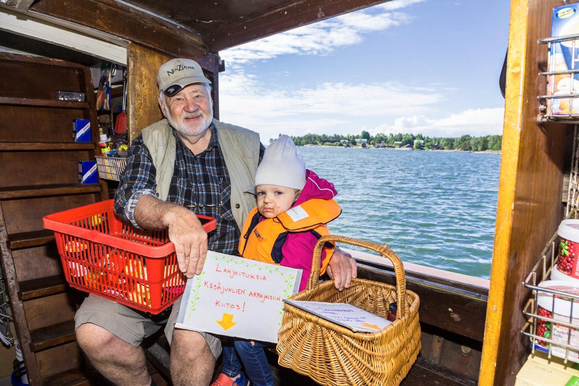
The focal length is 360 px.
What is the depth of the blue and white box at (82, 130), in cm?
277.0
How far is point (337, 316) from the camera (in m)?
1.162
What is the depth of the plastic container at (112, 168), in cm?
251.6
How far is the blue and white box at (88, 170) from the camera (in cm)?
276.8
